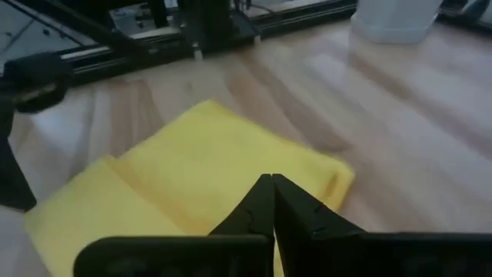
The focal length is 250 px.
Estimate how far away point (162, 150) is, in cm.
26.2
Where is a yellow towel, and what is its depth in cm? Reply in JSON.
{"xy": [192, 170], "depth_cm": 23.9}
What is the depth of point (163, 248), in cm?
3.5
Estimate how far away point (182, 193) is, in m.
0.221
